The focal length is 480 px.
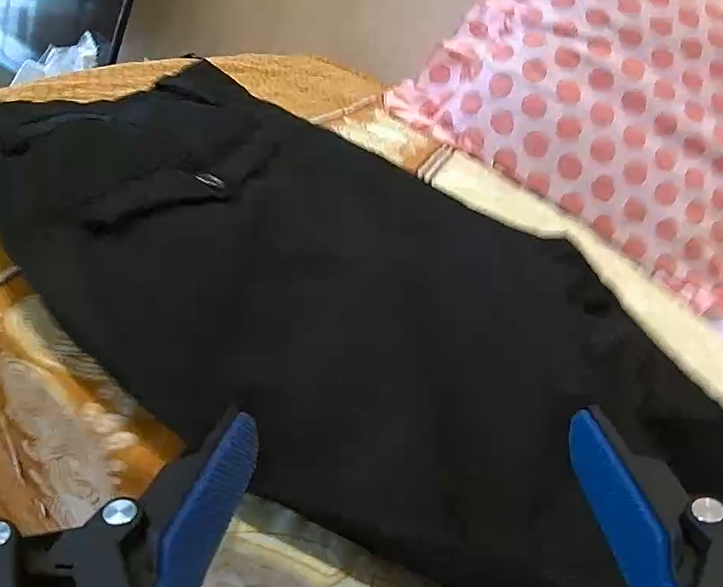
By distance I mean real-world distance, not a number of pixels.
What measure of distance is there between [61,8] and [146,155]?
0.686 m

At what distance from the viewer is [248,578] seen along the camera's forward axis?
0.392 ft

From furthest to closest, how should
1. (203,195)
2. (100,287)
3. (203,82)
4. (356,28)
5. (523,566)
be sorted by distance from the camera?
(356,28), (203,82), (203,195), (100,287), (523,566)

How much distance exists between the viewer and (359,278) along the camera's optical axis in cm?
19.0

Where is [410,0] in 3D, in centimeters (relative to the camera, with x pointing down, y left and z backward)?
(-41.2, -5.9, -58.1)

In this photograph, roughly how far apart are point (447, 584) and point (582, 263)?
267 mm

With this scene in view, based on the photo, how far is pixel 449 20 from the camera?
575 mm

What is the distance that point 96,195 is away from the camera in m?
0.154

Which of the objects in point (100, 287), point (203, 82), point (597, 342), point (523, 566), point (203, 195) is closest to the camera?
point (523, 566)

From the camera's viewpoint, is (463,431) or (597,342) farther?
(597,342)

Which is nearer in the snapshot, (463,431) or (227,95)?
(463,431)

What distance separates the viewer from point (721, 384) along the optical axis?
0.344m

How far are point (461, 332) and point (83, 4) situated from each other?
765 mm

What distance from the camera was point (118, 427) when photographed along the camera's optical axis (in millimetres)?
122

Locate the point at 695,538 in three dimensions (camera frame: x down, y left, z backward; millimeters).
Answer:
(41, -53, -57)

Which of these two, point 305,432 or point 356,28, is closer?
point 305,432

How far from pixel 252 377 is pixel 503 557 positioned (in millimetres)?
89

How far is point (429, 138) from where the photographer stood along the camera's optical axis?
482 millimetres

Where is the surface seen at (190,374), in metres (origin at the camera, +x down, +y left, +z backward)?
(0.023, 0.050, -0.131)

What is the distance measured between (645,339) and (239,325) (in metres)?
0.266

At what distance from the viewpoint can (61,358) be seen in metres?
0.128

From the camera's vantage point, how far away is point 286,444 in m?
0.125

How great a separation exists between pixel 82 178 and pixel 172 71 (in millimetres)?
238
